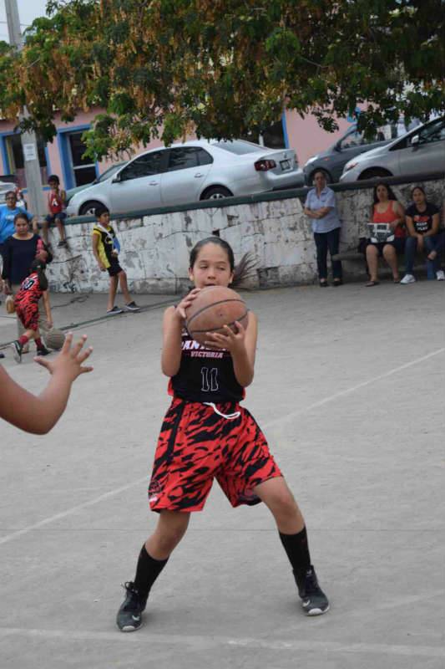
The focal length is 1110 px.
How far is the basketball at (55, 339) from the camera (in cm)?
1320.3
